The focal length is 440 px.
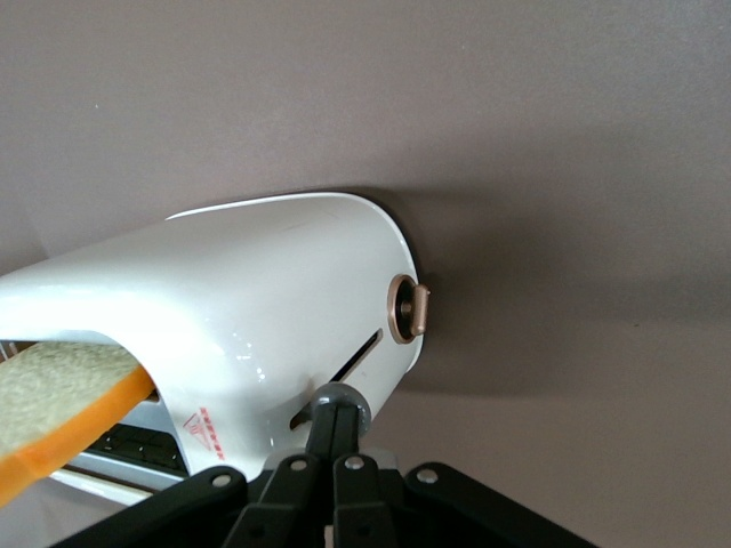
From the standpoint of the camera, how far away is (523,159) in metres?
0.234

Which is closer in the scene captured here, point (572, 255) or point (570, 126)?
point (570, 126)

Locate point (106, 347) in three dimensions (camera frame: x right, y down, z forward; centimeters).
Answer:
(-12.1, 3.3, 20.0)

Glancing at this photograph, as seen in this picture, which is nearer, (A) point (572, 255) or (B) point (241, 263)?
(B) point (241, 263)

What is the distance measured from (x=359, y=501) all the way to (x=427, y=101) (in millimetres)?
214

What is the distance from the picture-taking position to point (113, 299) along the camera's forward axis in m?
0.170

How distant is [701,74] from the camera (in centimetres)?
19.2

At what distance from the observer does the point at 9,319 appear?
0.685ft

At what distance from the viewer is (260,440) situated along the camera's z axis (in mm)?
160

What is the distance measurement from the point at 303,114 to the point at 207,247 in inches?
5.05

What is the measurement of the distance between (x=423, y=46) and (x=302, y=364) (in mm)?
180

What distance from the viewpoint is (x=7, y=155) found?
1.424 feet

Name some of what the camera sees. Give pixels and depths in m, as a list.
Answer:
- toaster button (339,402): 0.151 m

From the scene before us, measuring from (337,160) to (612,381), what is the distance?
21.3cm

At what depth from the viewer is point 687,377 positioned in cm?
23.7

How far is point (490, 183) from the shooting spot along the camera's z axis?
0.807 ft

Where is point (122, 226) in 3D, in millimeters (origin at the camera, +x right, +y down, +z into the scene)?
(-224, -44, 395)

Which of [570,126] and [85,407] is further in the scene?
[570,126]
